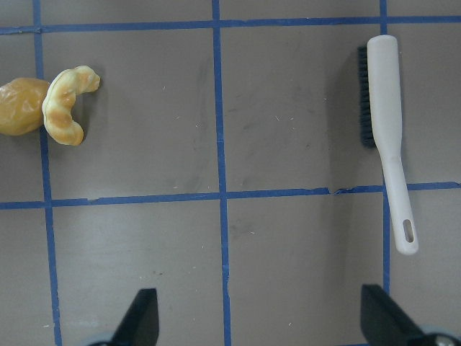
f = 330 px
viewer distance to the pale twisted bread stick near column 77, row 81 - 41.8 centimetres
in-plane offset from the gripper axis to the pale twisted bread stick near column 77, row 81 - left by 20.8 centimetres, up by 14.6 centimetres
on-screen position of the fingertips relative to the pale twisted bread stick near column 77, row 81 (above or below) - below
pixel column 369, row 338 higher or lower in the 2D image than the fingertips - lower
